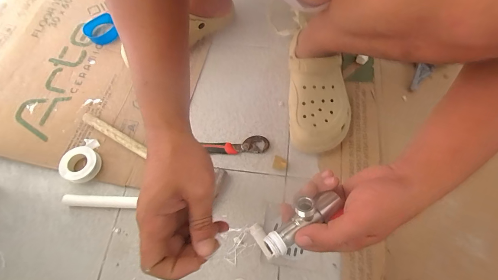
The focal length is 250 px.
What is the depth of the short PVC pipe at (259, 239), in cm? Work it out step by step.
Edges: (251, 225), (272, 257)
Actual size ~ 6.5 cm
Size in pixels = sqrt((272 - 251)**2 + (257 - 225)**2) = 38 px
Distance = focal length * actual size / size in pixels = 250 * 6.5 / 38 = 42.8 cm
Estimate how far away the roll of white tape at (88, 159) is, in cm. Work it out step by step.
Edges: (84, 139), (84, 182)
Actual size ~ 8.5 cm
Size in pixels = 182 - 139 = 43 px
Distance = focal length * actual size / size in pixels = 250 * 8.5 / 43 = 49.4 cm
